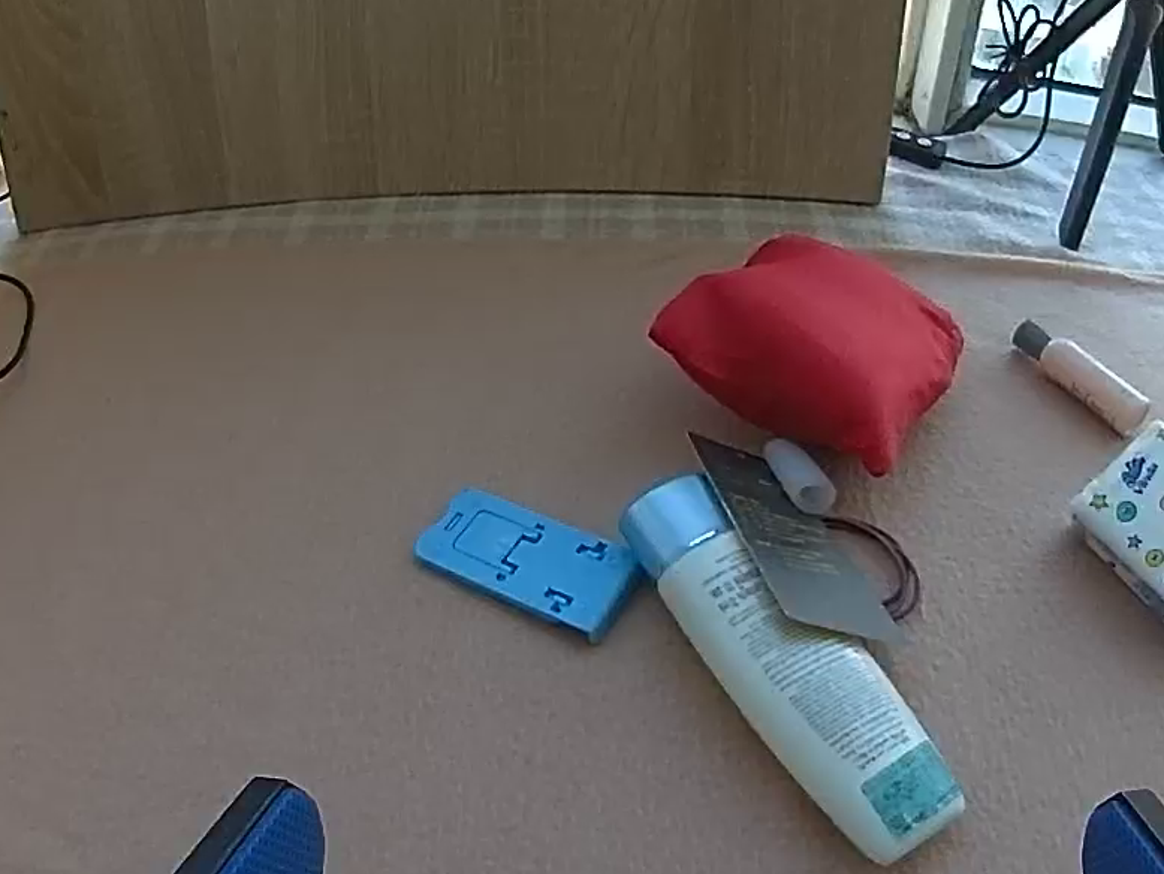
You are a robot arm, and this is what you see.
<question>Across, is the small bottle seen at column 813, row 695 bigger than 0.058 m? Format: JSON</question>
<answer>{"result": false}</answer>
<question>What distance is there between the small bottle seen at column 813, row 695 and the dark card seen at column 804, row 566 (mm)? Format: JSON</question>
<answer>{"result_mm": 50}</answer>
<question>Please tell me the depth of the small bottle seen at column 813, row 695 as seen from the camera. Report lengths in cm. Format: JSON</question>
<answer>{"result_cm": 26.2}</answer>
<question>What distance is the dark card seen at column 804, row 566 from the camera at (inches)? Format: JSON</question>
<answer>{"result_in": 11.7}</answer>
